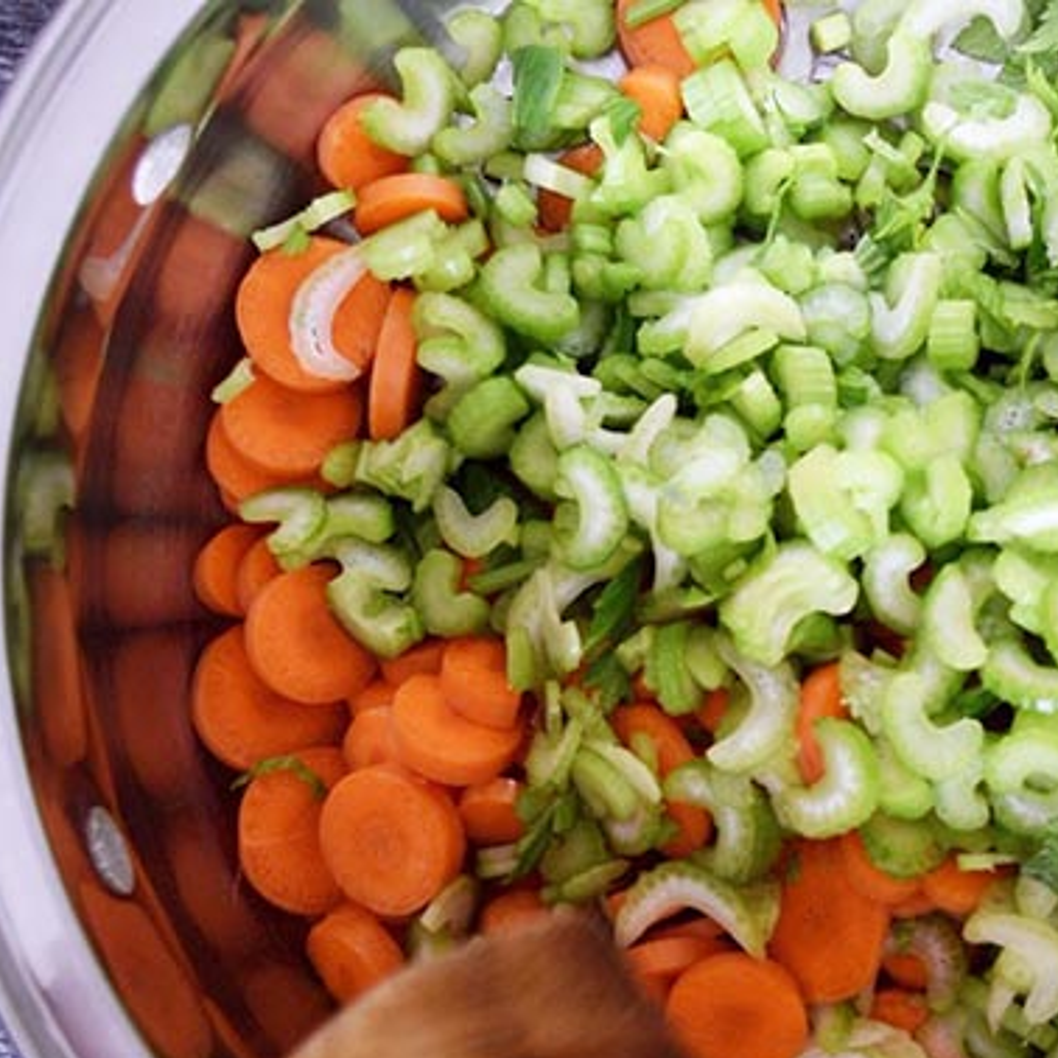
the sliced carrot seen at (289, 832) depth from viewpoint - 44.7 centimetres.
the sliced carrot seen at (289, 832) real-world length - 2.3 centimetres.
